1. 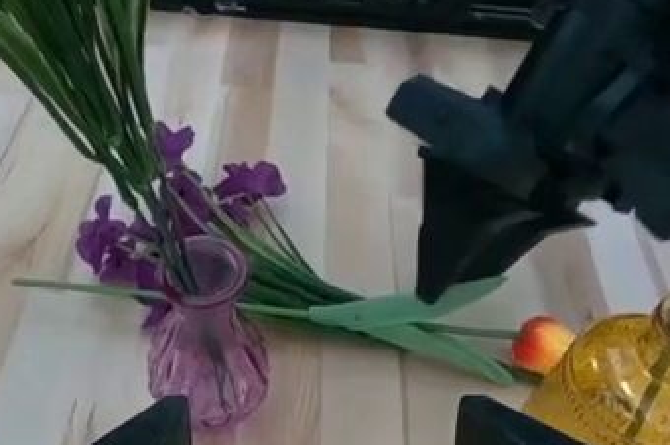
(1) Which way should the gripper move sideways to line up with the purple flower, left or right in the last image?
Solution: left
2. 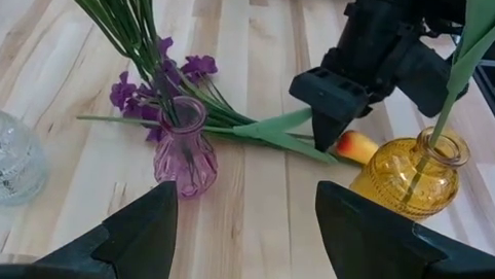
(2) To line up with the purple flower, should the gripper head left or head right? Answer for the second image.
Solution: left
